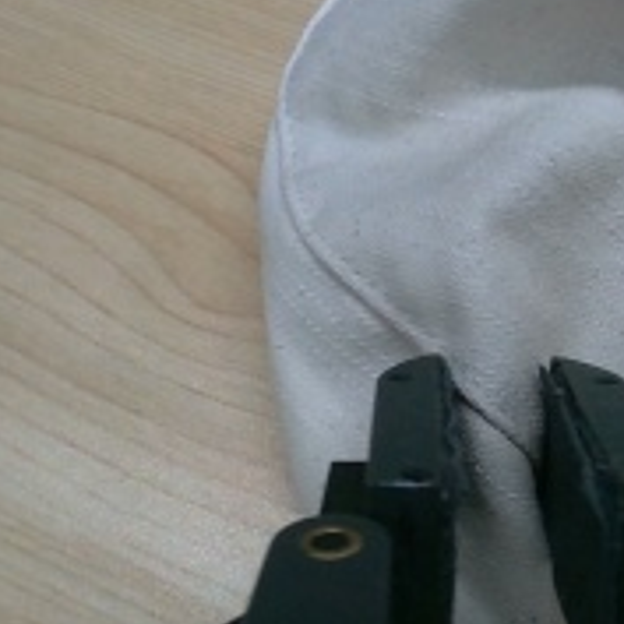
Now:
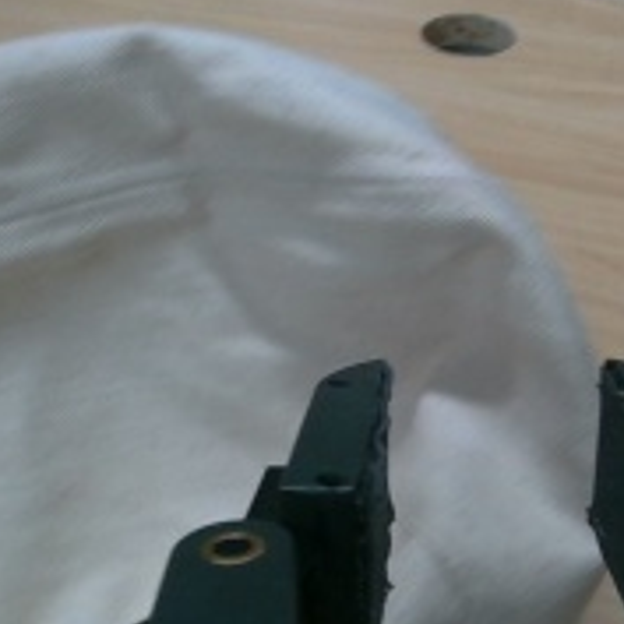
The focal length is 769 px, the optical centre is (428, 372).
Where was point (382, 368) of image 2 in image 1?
on the gripper
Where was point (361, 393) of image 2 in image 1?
on the gripper
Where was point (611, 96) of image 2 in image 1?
out of view
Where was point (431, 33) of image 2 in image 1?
out of view
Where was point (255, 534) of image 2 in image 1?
on the gripper
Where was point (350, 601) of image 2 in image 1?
on the gripper
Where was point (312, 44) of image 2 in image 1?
out of view
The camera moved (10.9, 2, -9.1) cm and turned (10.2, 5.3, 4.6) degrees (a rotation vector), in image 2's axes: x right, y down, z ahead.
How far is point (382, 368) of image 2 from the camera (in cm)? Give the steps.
Match in image 1: it moves with the camera, so can't triangulate
Depth by eye: about 9.9 cm
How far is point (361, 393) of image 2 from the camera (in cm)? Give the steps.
Match in image 1: it moves with the camera, so can't triangulate
Depth by eye: about 9.2 cm
